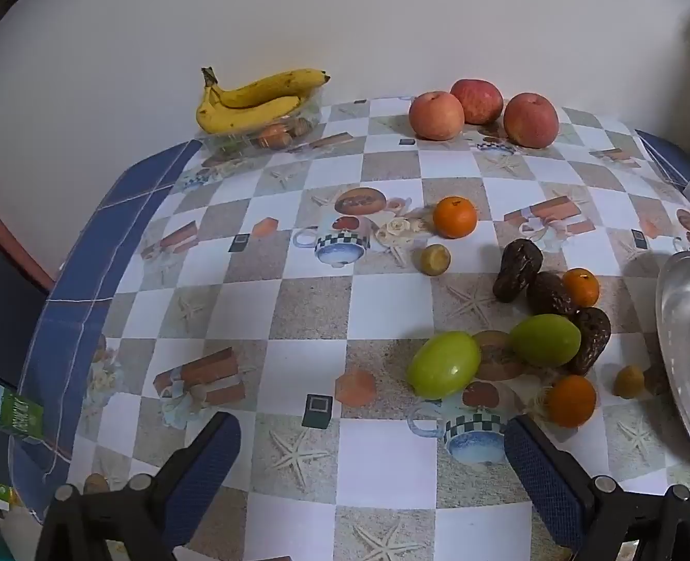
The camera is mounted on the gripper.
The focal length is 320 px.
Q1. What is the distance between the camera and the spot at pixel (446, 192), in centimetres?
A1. 31.0 cm

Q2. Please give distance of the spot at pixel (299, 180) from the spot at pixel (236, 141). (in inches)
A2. 6.1 in

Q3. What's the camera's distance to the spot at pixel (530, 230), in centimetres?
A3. 26.9 cm

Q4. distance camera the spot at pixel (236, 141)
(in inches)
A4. 17.0 in

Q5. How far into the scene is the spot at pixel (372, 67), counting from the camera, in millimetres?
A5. 440 mm

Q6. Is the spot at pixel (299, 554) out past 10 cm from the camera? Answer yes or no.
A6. Yes

